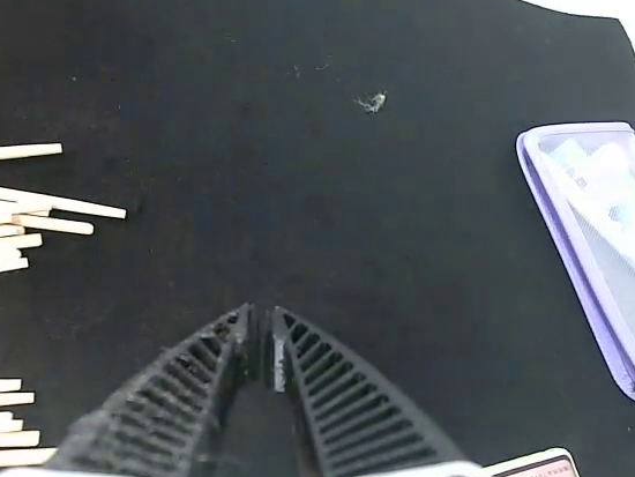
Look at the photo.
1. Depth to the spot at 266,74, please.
32.6cm.
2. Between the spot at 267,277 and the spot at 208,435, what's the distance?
17.7cm.
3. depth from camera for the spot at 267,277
27.0cm.
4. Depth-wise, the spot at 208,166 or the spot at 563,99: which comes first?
The spot at 208,166.
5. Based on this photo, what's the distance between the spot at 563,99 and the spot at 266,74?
23.8cm.
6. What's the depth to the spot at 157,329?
24.0cm.
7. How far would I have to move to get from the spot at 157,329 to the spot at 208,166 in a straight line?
9.4cm.
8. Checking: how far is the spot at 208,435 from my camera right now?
9.4cm.
